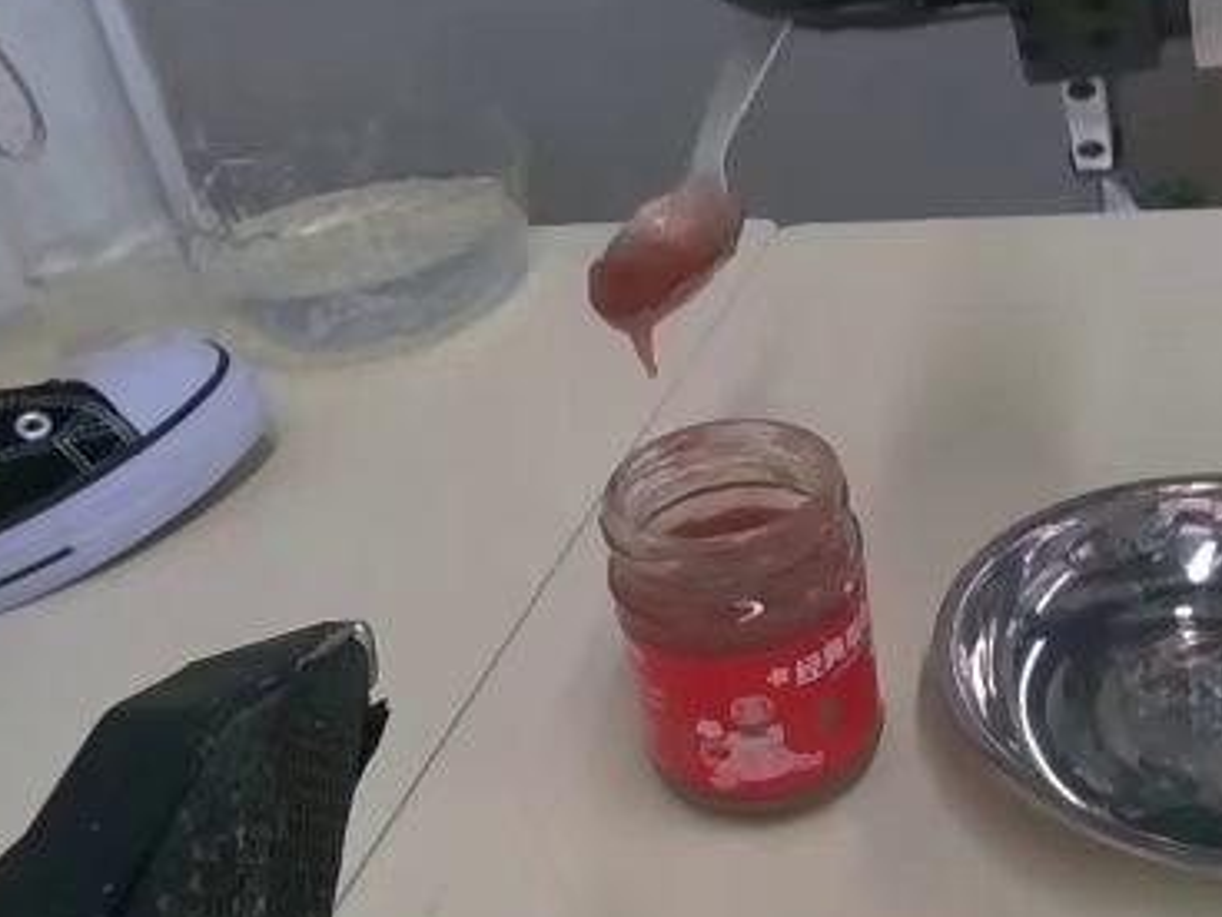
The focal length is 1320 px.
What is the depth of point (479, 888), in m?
0.299
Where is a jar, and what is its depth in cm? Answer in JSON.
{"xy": [742, 612], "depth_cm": 25.9}
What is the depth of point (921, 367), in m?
0.472
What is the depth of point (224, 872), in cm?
7.1
